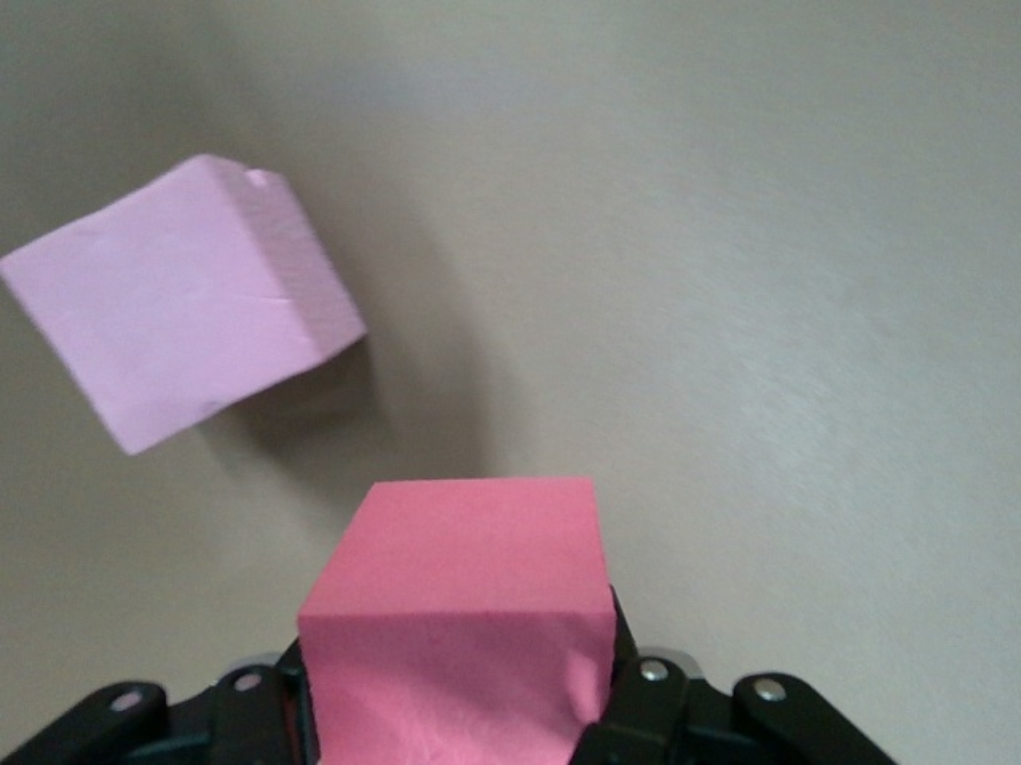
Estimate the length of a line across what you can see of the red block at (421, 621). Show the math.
Real size ≈ 5.7 cm
Endpoints: (299, 621), (614, 621)
Size in pixels = 614 - 299 = 315 px
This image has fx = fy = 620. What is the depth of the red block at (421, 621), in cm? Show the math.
Depth = focal length * real size / size in pixels = 620 * 5.7 / 315 = 11.2 cm
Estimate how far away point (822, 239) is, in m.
0.209
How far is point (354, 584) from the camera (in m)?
0.120
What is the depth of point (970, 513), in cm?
23.3
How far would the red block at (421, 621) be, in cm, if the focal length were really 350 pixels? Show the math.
Depth = focal length * real size / size in pixels = 350 * 5.7 / 315 = 6.3 cm
